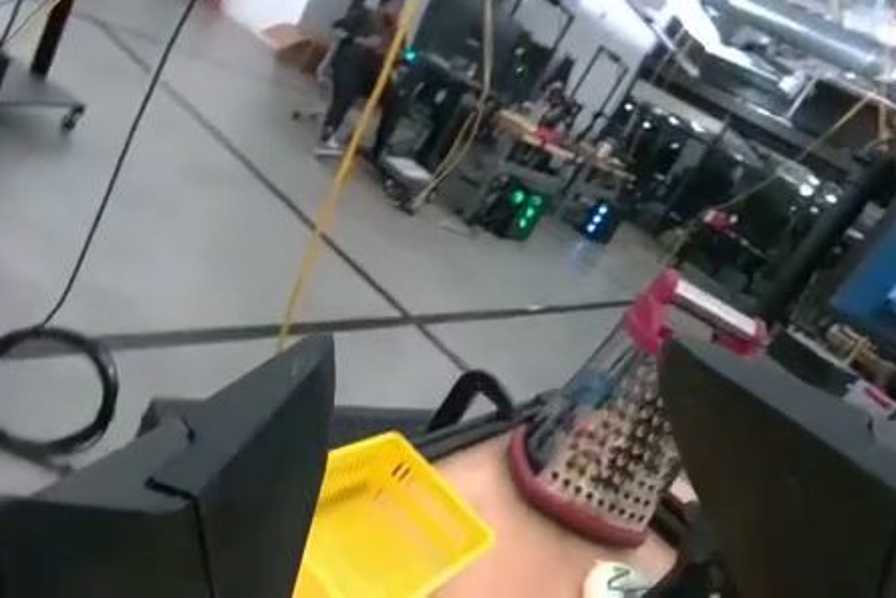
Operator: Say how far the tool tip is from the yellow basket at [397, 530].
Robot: About 16.8 in straight-line.
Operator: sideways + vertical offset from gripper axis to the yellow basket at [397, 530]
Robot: It's 1.6 in left and 12.4 in down.
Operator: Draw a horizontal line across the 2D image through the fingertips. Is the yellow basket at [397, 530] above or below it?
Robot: In the 2D image, the yellow basket at [397, 530] is below the fingertips.
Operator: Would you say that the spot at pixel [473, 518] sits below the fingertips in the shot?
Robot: Yes.
